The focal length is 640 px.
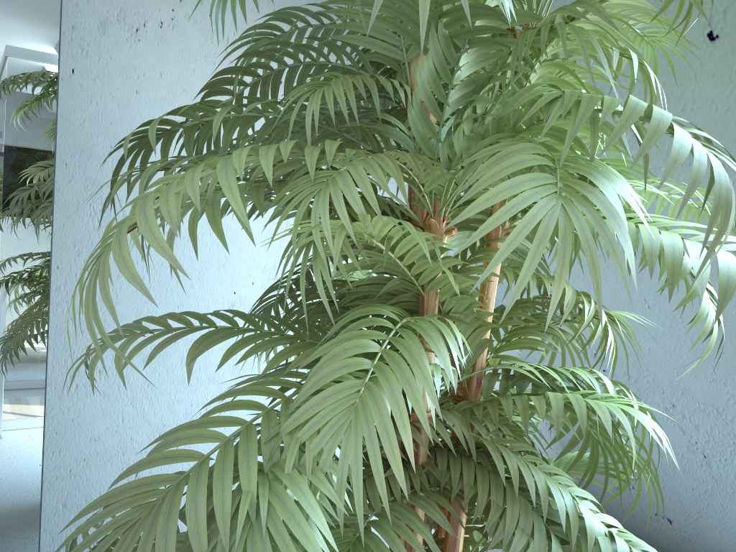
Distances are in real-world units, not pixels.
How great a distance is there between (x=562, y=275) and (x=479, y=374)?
427mm

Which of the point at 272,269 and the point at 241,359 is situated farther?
the point at 272,269

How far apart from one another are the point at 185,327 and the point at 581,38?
55 centimetres

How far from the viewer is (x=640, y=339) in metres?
1.94

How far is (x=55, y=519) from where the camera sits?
5.38 feet

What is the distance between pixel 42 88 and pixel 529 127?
4.43ft

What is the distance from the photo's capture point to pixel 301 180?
64 cm

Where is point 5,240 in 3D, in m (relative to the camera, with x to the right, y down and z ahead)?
(-0.88, -0.09, 1.55)

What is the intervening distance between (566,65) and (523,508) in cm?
52

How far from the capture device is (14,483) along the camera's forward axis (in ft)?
5.24

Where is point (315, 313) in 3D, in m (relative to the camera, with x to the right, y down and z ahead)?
(-0.08, 0.06, 0.98)

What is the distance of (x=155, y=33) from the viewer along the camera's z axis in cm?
169

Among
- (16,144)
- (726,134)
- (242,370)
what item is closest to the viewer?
(726,134)

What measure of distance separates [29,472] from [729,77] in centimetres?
185

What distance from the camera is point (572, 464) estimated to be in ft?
3.21

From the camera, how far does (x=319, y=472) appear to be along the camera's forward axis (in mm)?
602

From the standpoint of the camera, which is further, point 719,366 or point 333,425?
point 719,366

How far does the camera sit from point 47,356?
1605 millimetres

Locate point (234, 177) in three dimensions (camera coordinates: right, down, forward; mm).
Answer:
(-123, -90, 588)

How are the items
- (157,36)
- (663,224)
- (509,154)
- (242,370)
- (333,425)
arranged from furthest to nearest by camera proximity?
1. (242,370)
2. (157,36)
3. (663,224)
4. (333,425)
5. (509,154)

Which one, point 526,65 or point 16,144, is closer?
point 526,65

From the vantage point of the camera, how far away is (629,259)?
0.49m

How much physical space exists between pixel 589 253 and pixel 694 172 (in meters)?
0.09
